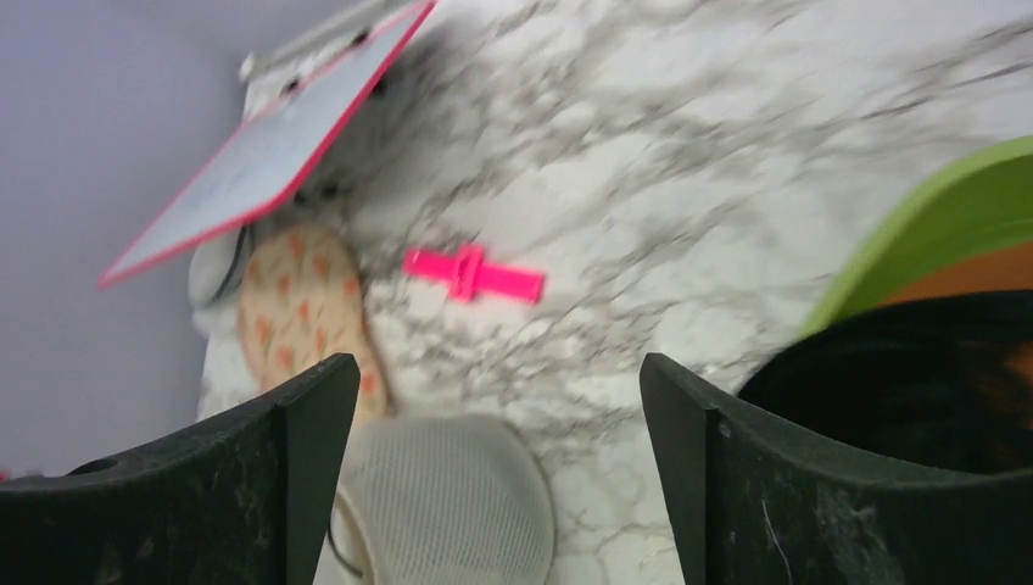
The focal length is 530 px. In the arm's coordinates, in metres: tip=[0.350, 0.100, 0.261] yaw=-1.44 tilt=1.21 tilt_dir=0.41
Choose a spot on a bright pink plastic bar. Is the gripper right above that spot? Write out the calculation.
Bright pink plastic bar: pixel (472, 277)
Going straight down, the gripper lands at: (726, 397)
Offset right in the image ≈ -0.203 m
Offset up in the image ≈ 0.111 m
Image right, in the arm's axes = (cos(yaw), sin(yaw)) = (cos(-1.44), sin(-1.44)) = (0.130, -0.991)
Image up, in the arm's axes = (-sin(yaw), cos(yaw)) = (0.991, 0.130)
Move = offset right * image right + offset up * image up = -0.203 * (0.130, -0.991) + 0.111 * (0.991, 0.130) = (0.084, 0.216) m
New position = tip + move = (0.350, 0.100) + (0.084, 0.216) = (0.434, 0.316) m
Length of the move = sqrt(0.084^2 + 0.216^2) = 0.232 m
Lined up (within 0.02 m)? 0.232 >= 0.02, so no
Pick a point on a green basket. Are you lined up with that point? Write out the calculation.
Green basket: pixel (962, 216)
Going straight down, the gripper lands at: (726, 397)
Offset right in the image ≈ 0.126 m
Offset up in the image ≈ 0.071 m
Image right, in the arm's axes = (cos(yaw), sin(yaw)) = (cos(-1.44), sin(-1.44)) = (0.130, -0.991)
Image up, in the arm's axes = (-sin(yaw), cos(yaw)) = (0.991, 0.130)
Move = offset right * image right + offset up * image up = 0.126 * (0.130, -0.991) + 0.071 * (0.991, 0.130) = (0.087, -0.116) m
New position = tip + move = (0.350, 0.100) + (0.087, -0.116) = (0.437, -0.016) m
Length of the move = sqrt(0.087^2 + (-0.116)^2) = 0.145 m
Lined up (within 0.02 m)? 0.145 >= 0.02, so no
